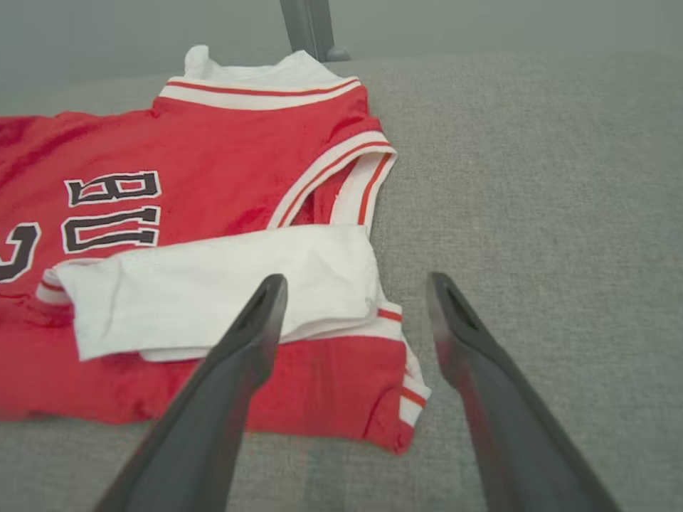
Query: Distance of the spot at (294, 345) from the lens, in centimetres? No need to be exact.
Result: 15
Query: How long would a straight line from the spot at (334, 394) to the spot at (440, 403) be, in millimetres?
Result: 44
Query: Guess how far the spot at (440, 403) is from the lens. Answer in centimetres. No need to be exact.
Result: 14
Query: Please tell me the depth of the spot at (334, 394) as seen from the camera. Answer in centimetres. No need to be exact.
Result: 14
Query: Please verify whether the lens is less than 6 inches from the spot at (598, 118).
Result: No
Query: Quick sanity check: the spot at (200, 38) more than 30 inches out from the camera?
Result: No
